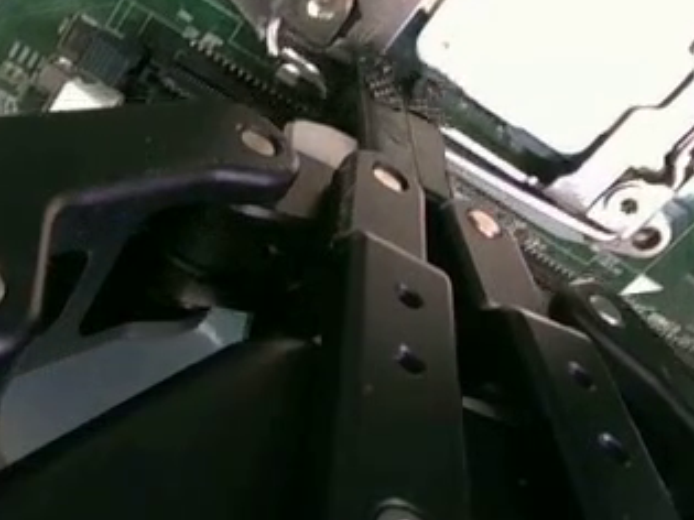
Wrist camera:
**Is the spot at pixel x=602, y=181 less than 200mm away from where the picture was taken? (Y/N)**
Y

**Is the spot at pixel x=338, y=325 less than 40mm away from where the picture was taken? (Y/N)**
N

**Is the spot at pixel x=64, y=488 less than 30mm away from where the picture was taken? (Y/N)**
N

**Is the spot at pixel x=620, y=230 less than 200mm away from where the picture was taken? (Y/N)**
Y

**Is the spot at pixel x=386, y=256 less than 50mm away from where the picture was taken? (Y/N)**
N

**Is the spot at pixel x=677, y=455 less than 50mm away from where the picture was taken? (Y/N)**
N

